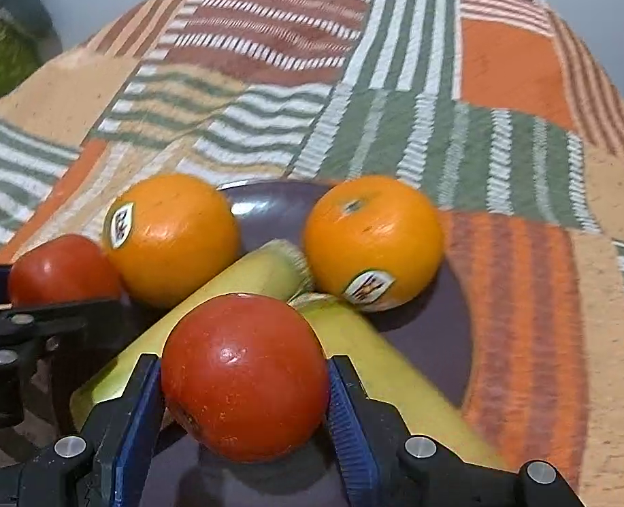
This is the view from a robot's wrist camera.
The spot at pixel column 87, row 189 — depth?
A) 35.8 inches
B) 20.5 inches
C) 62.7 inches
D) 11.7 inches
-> D
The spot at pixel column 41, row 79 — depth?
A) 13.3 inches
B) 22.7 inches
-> A
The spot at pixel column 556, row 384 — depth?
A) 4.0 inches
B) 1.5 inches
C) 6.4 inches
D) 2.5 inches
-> C
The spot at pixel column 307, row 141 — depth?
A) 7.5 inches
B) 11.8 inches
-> B
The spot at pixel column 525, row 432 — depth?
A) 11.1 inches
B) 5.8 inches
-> B
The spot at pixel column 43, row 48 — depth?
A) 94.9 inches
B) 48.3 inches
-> B
